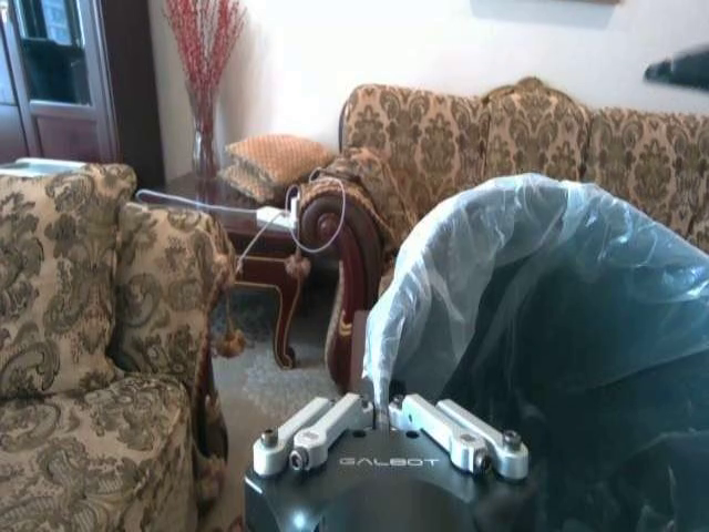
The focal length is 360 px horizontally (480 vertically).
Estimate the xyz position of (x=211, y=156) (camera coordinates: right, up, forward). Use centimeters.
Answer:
(-81.4, 45.9, 197.7)

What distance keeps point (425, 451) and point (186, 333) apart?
2.734 ft

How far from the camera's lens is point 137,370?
32.58 inches

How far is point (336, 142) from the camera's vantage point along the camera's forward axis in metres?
2.125

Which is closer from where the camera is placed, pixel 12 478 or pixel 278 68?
pixel 12 478

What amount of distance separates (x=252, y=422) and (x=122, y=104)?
4.606 feet

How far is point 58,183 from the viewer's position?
2.595 feet

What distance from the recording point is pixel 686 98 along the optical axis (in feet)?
6.524

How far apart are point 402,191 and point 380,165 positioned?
0.375 metres

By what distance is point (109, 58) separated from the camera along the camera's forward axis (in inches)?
67.11

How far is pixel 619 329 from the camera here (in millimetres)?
233

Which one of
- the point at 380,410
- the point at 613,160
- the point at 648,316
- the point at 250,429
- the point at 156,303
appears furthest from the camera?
the point at 613,160

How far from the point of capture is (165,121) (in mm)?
2130

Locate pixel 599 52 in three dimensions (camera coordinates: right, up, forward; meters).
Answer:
(1.337, 0.894, 1.980)

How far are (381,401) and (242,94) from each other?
2.192m

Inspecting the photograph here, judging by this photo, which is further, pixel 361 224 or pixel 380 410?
pixel 361 224

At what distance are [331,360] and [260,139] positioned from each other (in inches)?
36.08

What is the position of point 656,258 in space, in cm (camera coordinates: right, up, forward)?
(17.9, 0.4, 21.4)

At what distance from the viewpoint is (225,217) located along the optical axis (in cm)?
150.9

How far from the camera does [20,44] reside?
168.8 centimetres

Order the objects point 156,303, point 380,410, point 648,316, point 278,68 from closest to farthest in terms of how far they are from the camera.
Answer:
point 380,410 < point 648,316 < point 156,303 < point 278,68

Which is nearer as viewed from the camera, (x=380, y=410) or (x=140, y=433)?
(x=380, y=410)

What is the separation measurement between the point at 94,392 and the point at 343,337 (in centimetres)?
80.6
